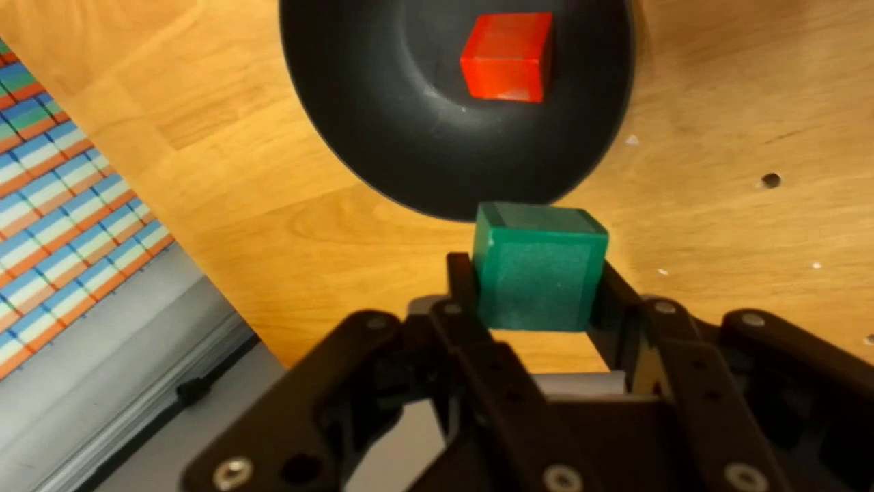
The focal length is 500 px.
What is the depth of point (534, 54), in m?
0.239
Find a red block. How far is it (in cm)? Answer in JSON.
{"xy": [508, 50], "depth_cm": 24.5}
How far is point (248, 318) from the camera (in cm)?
57.2
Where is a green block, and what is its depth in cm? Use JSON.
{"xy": [538, 243], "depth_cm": 14.0}
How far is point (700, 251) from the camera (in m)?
0.316
